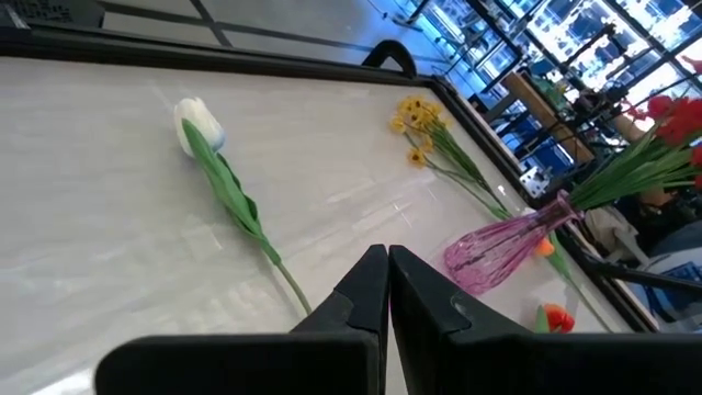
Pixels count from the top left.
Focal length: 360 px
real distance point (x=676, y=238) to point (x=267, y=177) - 228.2 centimetres
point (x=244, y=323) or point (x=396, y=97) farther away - point (x=396, y=97)
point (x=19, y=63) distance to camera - 24.6 centimetres
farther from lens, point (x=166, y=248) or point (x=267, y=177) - point (x=267, y=177)
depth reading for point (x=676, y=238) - 180.1 centimetres
